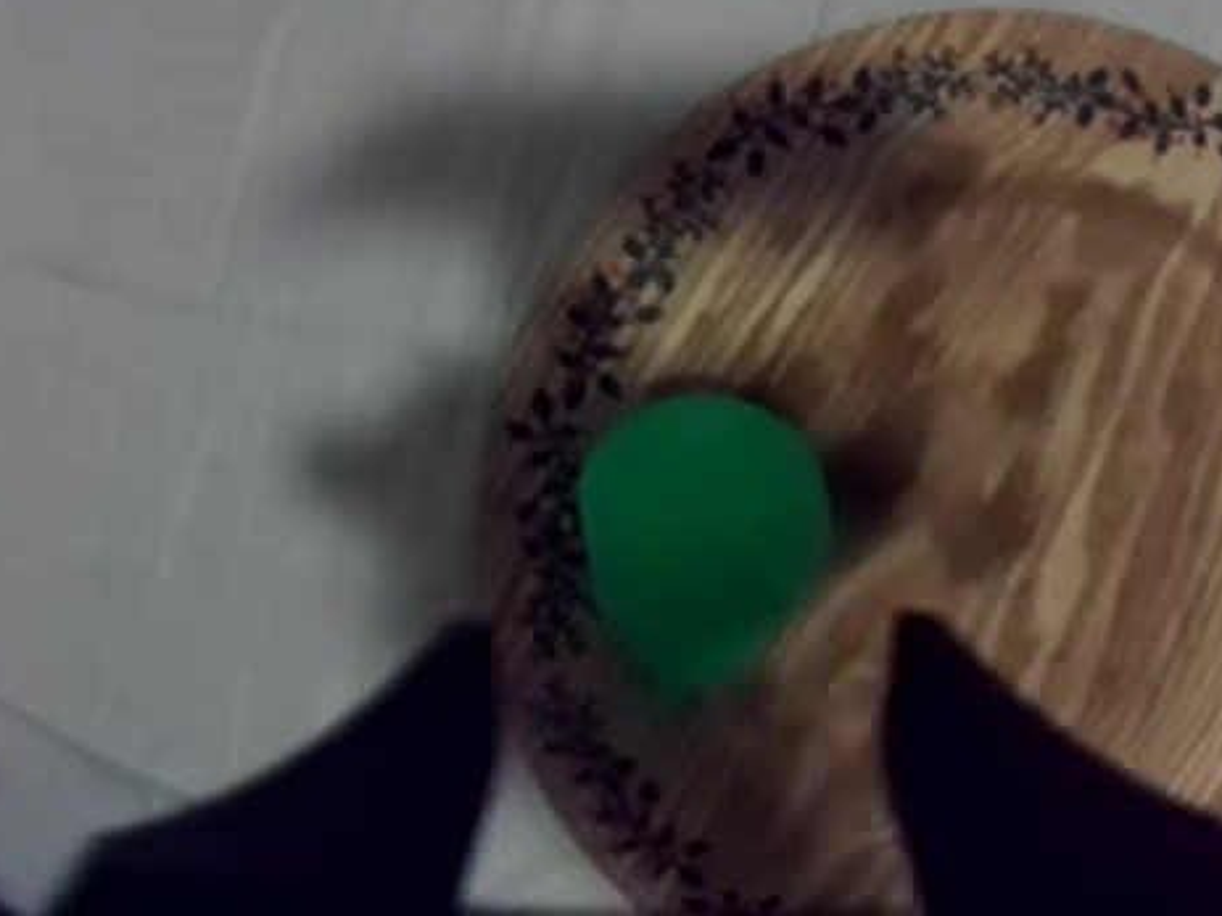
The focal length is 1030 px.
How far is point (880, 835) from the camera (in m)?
0.29
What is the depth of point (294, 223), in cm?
29.0
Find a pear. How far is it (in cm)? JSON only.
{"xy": [703, 537], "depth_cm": 23.3}
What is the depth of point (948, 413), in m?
0.28
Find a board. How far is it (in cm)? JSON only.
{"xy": [1133, 426], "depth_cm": 27.7}
